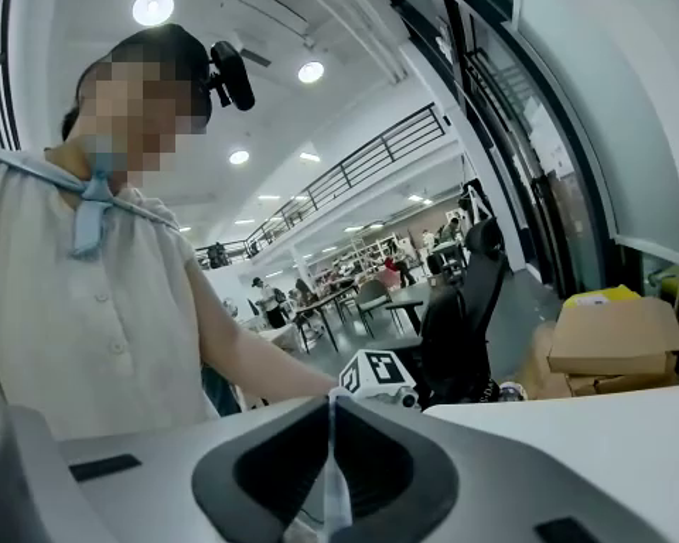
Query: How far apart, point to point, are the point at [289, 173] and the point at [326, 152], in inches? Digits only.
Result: 48.5
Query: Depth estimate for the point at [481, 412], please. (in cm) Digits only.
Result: 32.6
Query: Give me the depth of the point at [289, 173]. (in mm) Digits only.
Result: 5711
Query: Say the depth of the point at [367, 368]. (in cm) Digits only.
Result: 25.8
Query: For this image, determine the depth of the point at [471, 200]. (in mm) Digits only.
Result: 3082
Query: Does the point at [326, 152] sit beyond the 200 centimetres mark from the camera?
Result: yes
